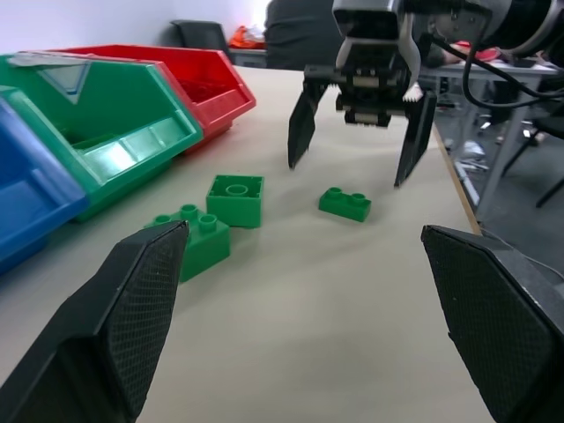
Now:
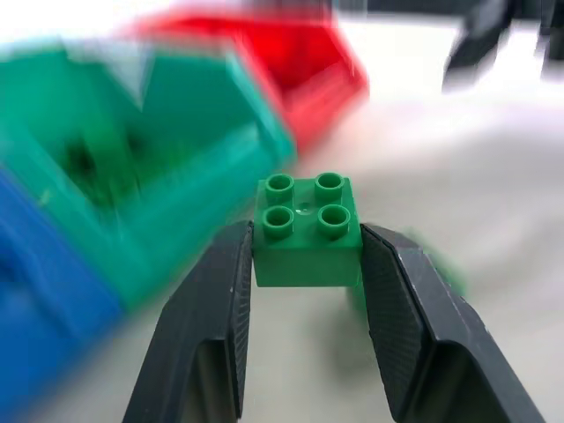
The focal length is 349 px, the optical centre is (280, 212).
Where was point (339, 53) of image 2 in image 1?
[233, 75]
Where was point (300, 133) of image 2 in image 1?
[205, 122]
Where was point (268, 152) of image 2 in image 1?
[182, 130]
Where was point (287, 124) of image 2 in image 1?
[195, 114]
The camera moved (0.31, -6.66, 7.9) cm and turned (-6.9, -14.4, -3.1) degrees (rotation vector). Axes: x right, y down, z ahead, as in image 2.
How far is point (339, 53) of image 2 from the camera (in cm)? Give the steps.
Match in image 1: (233, 75)
Lens distortion: small
With the camera's turn undone = (233, 75) rotated by (6.9, 14.4, 3.1) degrees = (330, 24)
Parallax in y = 24 - 53 = -29 px
Pixels from centre = 24 - 212 = -188 px
Depth = (focal length * move down - pixels from centre * move ahead) / parallax = (349 * (-6.66) - (-188) * 7.9) / (-29) = (-2324.34 - (-1485.2)) / (-29) = -839.14 / (-29) = 28.9 cm
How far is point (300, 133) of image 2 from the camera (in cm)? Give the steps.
Match in image 1: (205, 122)
Lens distortion: small
With the camera's turn undone = (205, 122) rotated by (6.9, 14.4, 3.1) degrees = (299, 76)
Parallax in y = 76 - 133 = -57 px
Pixels from centre = 76 - 212 = -136 px
Depth = (focal length * move down - pixels from centre * move ahead) / parallax = (349 * (-6.66) - (-136) * 7.9) / (-57) = (-2324.34 - (-1074.4)) / (-57) = -1249.94 / (-57) = 21.9 cm
